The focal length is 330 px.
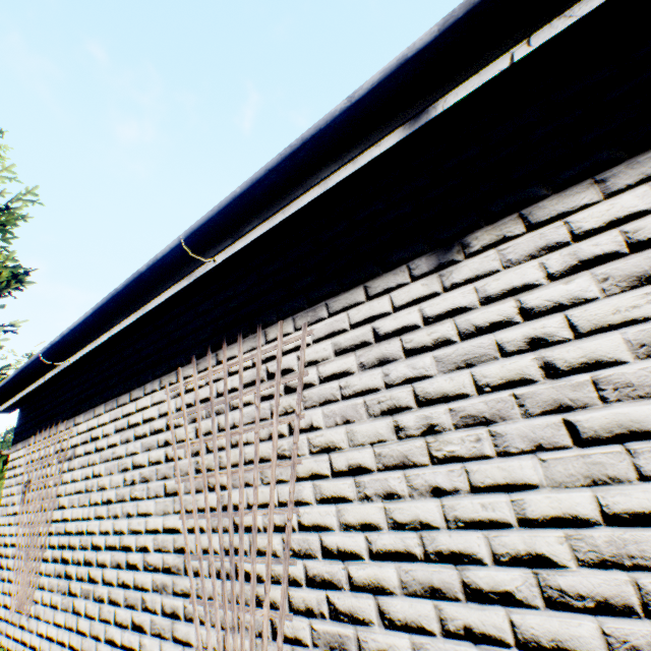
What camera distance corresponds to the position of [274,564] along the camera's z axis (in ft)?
5.54

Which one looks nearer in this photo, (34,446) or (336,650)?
(336,650)

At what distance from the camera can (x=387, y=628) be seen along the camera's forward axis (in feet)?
4.35

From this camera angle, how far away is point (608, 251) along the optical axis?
1170mm

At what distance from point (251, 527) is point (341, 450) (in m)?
0.76

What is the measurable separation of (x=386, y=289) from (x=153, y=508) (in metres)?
2.37

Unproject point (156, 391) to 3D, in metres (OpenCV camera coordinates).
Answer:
(-1.45, 0.56, 2.79)

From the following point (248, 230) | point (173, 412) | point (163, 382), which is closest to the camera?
point (248, 230)

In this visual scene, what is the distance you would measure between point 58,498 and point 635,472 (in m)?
4.73

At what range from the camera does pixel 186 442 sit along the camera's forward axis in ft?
7.65

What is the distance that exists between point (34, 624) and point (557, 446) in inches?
192

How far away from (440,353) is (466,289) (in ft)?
1.00

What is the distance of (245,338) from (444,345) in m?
1.34

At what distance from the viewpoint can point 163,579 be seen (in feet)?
7.22

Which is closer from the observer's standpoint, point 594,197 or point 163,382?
point 594,197

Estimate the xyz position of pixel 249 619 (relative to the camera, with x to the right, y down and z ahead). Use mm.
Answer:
(-401, 1559, 1724)

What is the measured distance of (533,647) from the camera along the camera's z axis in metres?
1.06

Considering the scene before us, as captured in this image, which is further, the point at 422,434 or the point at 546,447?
the point at 422,434

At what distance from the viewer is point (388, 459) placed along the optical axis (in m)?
1.48

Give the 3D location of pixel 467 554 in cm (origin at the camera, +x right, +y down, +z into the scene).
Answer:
(53, 86, 122)

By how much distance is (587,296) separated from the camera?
118cm

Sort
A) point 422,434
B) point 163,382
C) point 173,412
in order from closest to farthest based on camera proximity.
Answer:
point 422,434 < point 173,412 < point 163,382

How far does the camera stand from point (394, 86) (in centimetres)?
141
